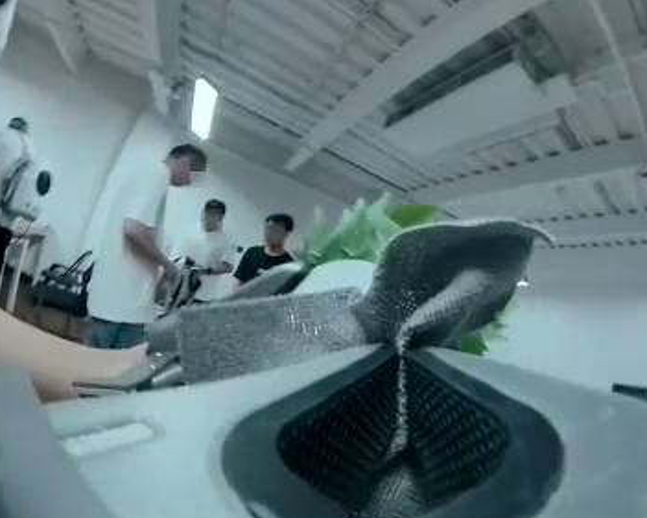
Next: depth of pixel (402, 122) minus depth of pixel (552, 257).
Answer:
-2.49 m
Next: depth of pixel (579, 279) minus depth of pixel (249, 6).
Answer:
2.27 m
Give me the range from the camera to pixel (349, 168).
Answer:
4.07 m
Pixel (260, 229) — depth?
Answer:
4.13 m
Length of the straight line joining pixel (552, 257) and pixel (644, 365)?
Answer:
2.82 m
